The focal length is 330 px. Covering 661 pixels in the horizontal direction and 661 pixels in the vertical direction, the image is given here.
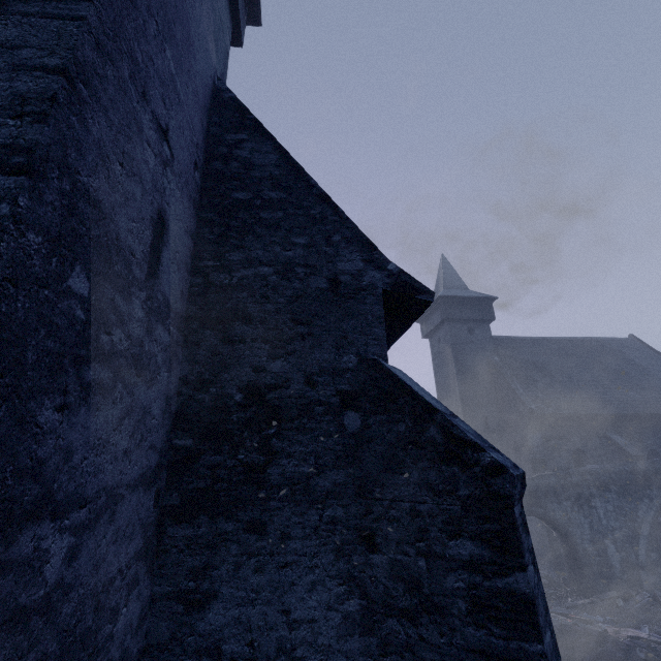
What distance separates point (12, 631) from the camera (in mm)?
1498

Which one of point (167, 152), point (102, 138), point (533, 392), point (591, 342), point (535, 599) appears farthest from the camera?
point (591, 342)

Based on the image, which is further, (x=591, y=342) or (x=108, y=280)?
(x=591, y=342)

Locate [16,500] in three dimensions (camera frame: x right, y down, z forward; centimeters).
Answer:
(-144, 78, 152)

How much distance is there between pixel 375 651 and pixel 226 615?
1.37 metres

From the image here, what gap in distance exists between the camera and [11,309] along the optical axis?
150 centimetres

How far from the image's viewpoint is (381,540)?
3.20 m

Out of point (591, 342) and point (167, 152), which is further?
point (591, 342)

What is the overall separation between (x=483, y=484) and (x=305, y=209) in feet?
13.0

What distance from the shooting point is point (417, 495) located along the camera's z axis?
3.10 metres

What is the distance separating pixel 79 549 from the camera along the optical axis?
1.96 meters

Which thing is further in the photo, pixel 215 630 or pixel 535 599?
pixel 215 630

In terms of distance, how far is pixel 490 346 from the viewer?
2203cm

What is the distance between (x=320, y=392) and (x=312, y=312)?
3.32ft

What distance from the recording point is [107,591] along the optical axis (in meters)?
2.27

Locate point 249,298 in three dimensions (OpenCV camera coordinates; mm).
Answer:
(-1012, -393, 4125)

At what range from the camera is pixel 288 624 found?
2990 millimetres

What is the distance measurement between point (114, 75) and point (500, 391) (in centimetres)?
2241

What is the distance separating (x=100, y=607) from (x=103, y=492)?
746 mm

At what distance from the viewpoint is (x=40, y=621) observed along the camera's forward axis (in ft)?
5.46

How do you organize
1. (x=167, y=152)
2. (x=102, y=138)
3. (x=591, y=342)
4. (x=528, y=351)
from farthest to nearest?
(x=591, y=342) > (x=528, y=351) > (x=167, y=152) > (x=102, y=138)

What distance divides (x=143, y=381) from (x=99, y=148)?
5.75ft

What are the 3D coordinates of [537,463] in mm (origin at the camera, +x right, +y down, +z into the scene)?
(10133, 6494, 16172)
